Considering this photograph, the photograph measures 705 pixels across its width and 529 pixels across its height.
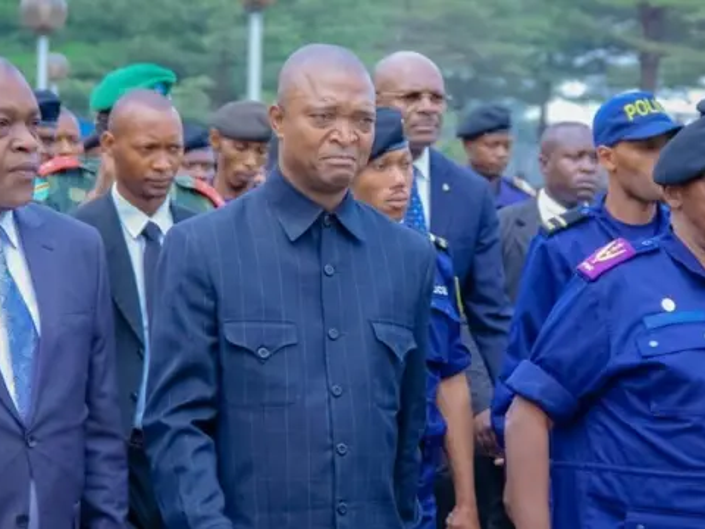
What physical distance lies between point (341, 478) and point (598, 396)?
2.92ft

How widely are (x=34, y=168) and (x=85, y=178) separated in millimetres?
2756

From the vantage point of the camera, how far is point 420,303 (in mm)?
4814

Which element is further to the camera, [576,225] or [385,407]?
[576,225]

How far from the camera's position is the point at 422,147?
7.45 meters

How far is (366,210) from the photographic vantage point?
15.9 ft

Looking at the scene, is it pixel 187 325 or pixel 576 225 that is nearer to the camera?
pixel 187 325

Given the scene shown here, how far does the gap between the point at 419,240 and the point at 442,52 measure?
38.6 metres

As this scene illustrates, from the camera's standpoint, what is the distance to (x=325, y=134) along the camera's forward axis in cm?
467

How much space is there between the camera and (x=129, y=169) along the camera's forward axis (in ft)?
20.4

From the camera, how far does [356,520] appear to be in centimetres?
455

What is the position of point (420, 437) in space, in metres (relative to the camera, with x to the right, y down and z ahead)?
(0.18, 0.47, 4.92)

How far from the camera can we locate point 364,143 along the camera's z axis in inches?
185

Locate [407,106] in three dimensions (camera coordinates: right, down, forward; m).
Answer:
(0.23, -0.66, 7.60)

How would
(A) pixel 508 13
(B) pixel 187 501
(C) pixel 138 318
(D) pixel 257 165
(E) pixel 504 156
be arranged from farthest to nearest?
(A) pixel 508 13 > (E) pixel 504 156 > (D) pixel 257 165 > (C) pixel 138 318 > (B) pixel 187 501

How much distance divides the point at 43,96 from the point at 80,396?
3942 millimetres

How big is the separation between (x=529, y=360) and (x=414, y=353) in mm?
496

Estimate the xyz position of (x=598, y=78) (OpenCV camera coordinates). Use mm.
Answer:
(6605, -4989, 48720)

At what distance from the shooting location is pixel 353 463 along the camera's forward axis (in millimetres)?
4548

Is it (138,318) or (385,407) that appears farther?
(138,318)

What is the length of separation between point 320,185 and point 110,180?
1.89 meters

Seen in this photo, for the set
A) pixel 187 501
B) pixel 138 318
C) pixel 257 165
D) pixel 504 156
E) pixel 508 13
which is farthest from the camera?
pixel 508 13

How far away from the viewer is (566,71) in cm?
4749
